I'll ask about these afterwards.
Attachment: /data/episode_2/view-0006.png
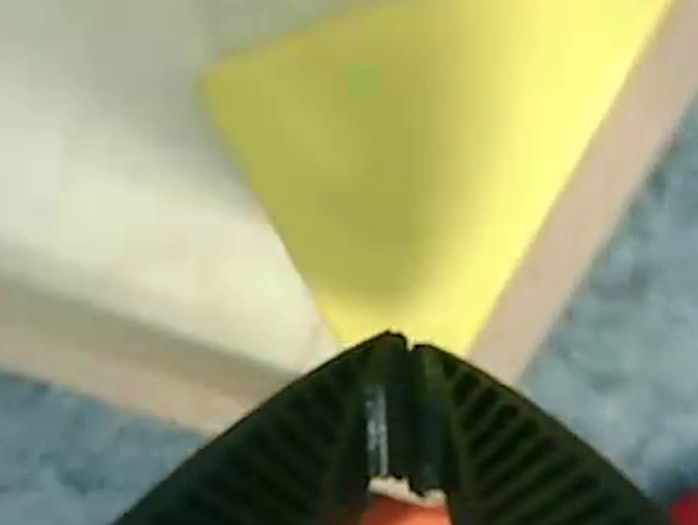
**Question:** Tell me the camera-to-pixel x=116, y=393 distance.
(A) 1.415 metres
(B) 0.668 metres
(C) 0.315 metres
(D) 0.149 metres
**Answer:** (D)

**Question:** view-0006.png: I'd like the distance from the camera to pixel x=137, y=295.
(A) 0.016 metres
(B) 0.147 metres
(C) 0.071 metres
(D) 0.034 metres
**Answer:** (B)

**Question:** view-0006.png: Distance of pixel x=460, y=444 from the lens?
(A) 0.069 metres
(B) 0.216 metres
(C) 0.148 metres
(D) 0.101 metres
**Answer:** (D)

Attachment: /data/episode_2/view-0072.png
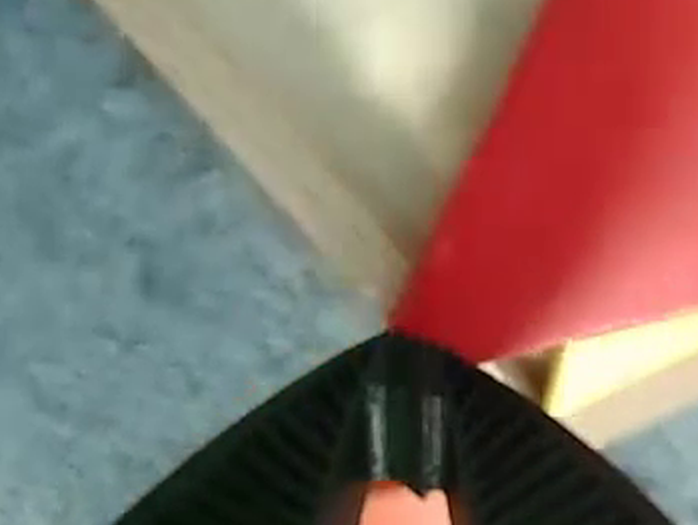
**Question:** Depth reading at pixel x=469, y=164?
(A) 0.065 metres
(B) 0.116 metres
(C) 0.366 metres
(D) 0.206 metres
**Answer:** (B)

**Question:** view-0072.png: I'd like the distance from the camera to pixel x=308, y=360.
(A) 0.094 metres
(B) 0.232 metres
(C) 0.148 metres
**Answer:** (C)

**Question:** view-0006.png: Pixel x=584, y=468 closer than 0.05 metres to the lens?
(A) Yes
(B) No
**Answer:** (B)

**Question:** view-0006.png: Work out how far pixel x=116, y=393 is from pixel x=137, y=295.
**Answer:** 0.016 metres.

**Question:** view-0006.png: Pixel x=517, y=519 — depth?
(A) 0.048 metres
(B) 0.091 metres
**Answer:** (B)

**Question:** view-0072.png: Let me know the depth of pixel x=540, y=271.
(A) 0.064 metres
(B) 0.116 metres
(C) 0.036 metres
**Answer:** (B)

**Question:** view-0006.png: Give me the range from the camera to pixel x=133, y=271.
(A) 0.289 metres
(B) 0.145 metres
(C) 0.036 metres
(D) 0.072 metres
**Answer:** (B)

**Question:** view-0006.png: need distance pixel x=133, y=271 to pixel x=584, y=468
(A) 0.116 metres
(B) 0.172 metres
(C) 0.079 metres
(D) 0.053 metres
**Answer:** (C)

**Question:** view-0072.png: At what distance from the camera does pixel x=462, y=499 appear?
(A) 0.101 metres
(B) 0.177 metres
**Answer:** (A)

